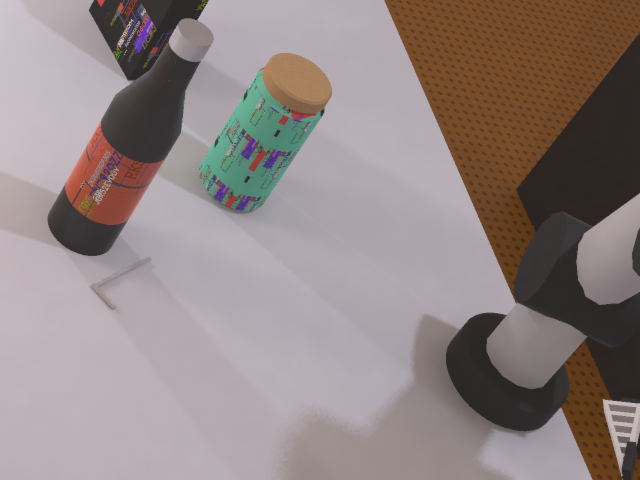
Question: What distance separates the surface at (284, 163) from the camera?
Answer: 5.4 feet

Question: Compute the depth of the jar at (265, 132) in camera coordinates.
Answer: 5.3 feet

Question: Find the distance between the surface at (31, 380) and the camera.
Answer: 4.7 feet

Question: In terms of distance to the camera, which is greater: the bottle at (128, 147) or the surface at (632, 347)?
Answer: the surface at (632, 347)

